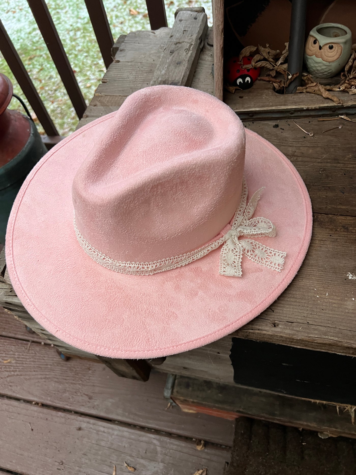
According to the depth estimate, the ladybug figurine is seven hundred seventy-eight millimetres from the camera.
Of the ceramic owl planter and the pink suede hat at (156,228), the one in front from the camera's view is the pink suede hat.
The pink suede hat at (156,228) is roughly three hundred seventy millimetres across.
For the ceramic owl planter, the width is eighty-eight millimetres.
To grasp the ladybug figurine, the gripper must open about fifty-three millimetres.
